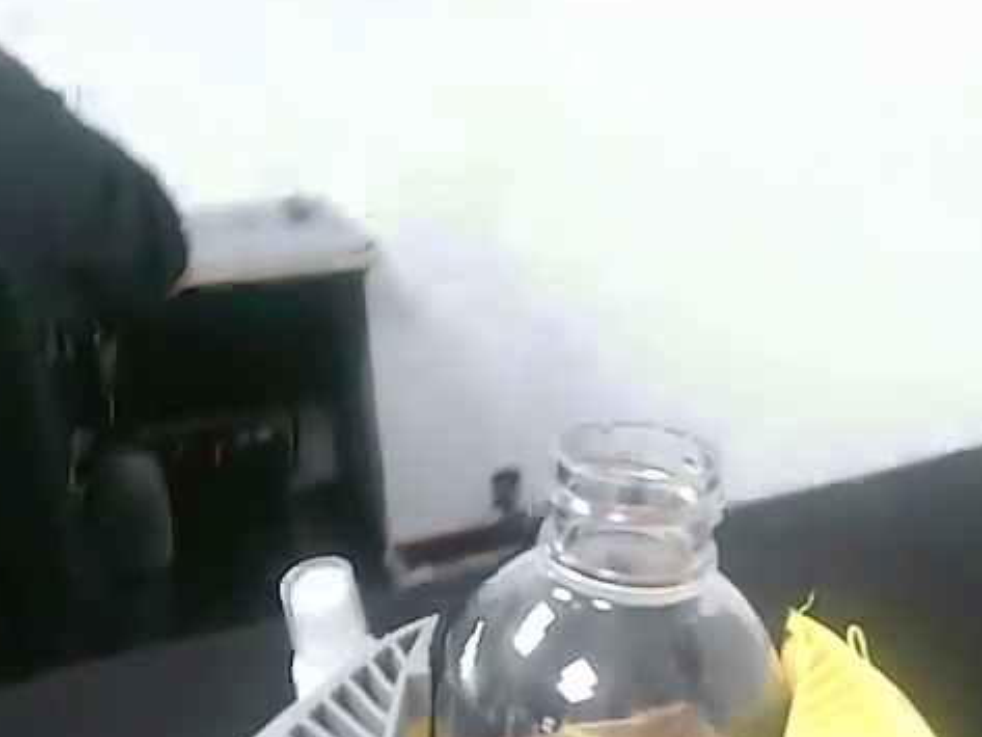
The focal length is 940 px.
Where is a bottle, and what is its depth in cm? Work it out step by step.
Pixel: (613, 692)
Edge pixels: (437, 699), (786, 711)
Span in pixels = √((786 − 437)² + (711 − 699)²) = 349 px
Real span ≈ 4.2 cm
Distance from the camera = focal length × real span / span in pixels = 940 × 4.2 / 349 = 11.3 cm
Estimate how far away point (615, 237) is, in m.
1.267
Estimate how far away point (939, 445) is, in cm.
93.2
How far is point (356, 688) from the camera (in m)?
0.108
